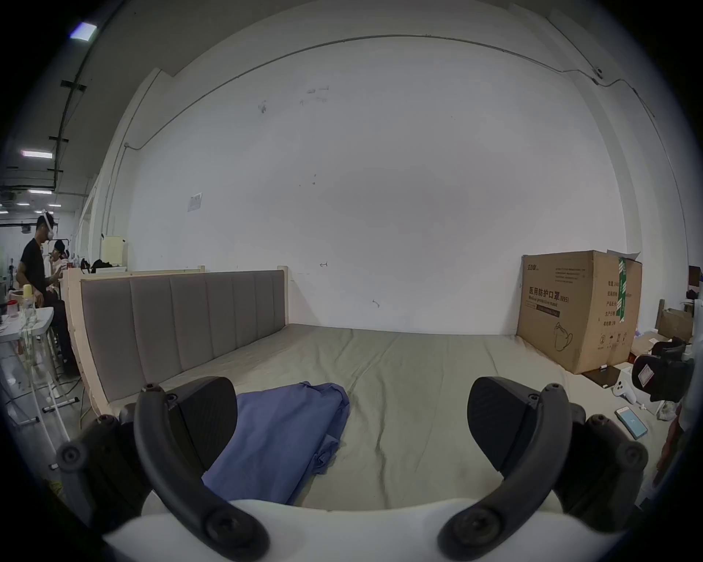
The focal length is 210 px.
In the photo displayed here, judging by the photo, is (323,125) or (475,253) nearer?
(475,253)

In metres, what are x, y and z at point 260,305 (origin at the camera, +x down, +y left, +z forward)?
(0.126, 0.489, 1.041)

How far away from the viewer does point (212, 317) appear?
71.6 centimetres

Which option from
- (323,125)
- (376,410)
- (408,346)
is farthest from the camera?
(323,125)

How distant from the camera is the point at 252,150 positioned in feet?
4.491

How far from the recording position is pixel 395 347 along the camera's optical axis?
0.955 meters

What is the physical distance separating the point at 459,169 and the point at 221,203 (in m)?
1.816

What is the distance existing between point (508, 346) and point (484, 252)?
1.842 ft

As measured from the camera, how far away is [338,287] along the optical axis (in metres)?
1.290

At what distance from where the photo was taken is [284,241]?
135.4cm

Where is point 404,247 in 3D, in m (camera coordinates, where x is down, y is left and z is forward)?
(-0.202, -0.307, 1.188)

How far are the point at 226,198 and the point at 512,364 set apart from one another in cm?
215.9

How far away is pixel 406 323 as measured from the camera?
47.46 inches

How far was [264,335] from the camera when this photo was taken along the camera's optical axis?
3.511 ft

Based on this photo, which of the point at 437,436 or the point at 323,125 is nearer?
the point at 437,436

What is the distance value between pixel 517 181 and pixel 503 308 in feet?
2.739

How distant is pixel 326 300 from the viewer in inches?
51.71

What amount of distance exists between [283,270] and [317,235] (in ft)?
1.048

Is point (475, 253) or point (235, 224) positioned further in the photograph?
point (235, 224)

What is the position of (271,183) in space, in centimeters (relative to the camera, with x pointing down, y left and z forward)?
(-72.0, 58.8, 134.8)

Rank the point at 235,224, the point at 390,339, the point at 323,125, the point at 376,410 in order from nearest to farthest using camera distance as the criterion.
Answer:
the point at 376,410
the point at 390,339
the point at 323,125
the point at 235,224

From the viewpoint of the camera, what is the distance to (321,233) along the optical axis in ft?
4.247

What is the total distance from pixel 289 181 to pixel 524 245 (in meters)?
1.628
